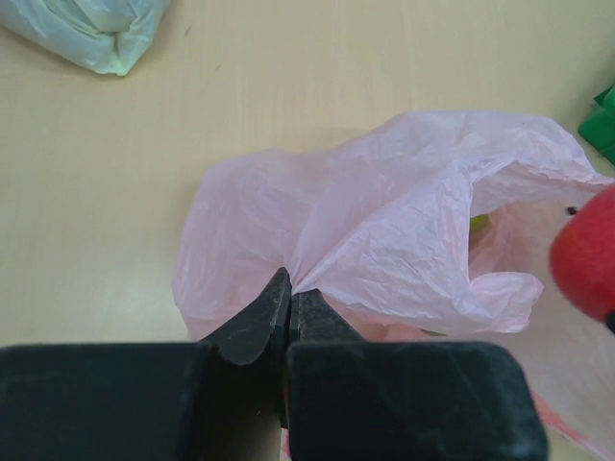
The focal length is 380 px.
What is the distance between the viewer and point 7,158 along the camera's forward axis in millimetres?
331

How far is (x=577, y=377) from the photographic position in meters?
0.356

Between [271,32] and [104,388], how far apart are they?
459mm

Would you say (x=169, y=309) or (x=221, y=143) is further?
(x=221, y=143)

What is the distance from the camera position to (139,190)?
345mm

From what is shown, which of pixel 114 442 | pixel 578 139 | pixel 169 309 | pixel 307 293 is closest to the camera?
pixel 114 442

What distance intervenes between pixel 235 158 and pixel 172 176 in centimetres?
6.2

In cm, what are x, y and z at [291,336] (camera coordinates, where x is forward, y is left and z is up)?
(8.4, 0.4, -2.3)

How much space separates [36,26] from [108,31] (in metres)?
0.055

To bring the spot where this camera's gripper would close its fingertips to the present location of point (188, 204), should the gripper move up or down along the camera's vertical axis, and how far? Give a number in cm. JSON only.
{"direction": "up", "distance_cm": 4.6}

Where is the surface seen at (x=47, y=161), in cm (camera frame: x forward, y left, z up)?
(33.7, 23.8, 6.7)

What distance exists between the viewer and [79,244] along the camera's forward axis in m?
0.323

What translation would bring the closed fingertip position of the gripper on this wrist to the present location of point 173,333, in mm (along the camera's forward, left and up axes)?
(168, 110, -67)

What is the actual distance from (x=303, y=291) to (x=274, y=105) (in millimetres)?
321

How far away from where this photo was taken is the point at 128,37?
35.6 centimetres

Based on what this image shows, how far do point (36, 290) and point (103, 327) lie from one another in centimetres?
6.2

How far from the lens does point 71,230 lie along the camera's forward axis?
32.5 centimetres

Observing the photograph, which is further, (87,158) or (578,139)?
(578,139)

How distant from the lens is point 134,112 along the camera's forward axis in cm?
36.4

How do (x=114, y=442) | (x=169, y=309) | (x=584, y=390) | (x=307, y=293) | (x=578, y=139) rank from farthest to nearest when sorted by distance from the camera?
(x=578, y=139) > (x=584, y=390) > (x=169, y=309) > (x=307, y=293) > (x=114, y=442)

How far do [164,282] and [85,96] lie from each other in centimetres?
20.1

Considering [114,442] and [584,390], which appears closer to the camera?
[114,442]

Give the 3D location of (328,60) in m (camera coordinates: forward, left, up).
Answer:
(0.423, -0.020, 0.199)

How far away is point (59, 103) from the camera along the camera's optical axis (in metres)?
0.353

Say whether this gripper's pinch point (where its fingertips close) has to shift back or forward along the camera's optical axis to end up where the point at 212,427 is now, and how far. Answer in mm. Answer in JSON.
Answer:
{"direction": "back", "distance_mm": 108}

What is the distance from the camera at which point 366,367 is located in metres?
0.032

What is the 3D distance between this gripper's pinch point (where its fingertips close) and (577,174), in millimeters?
169
